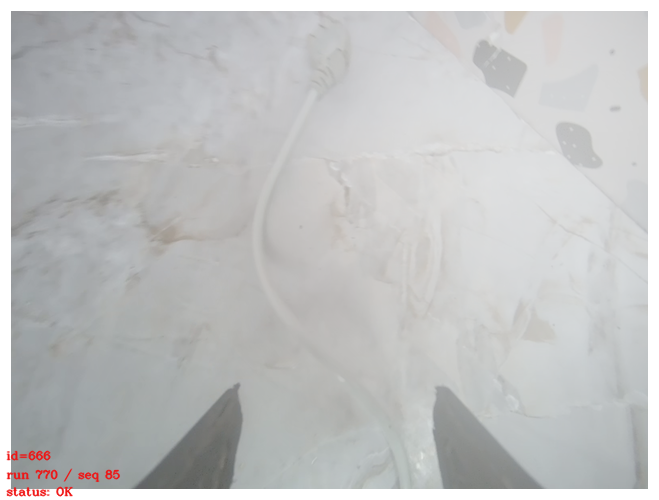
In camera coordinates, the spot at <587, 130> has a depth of 18.7 cm.
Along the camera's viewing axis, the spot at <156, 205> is 20.8 cm out.
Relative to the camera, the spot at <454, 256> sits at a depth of 18.7 cm.
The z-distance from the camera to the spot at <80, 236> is 20.4 cm.
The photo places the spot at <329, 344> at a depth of 17.7 cm.
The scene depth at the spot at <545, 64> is 18.9 cm.
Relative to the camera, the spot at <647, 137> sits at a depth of 16.6 cm.
